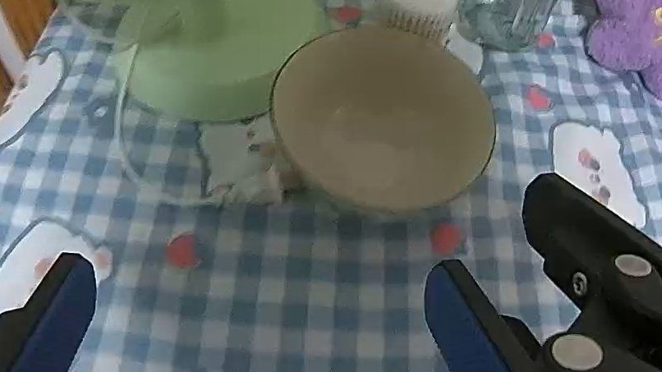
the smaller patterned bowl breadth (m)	0.127
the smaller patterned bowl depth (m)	0.313
